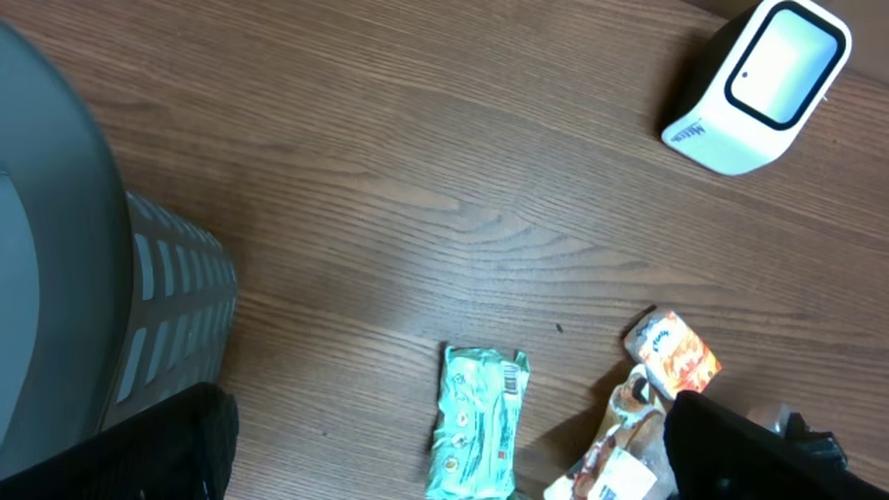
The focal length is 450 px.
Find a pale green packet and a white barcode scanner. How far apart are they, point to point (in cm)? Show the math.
Pale green packet: at (482, 377), depth ≈ 36.9 cm
White barcode scanner: at (775, 54), depth ≈ 35.8 cm
Difference across the image ≈ 35.0 cm
Depth difference = 36.9 - 35.8 = 1.1 cm
Distance = sqrt(difference across the image^2 + depth difference^2) = sqrt(35.0^2 + 1.1^2) = 35.0 cm
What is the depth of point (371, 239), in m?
0.383
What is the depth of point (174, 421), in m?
0.078
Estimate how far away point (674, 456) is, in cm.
9.3
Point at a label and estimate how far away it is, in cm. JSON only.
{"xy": [628, 477], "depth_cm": 36.2}
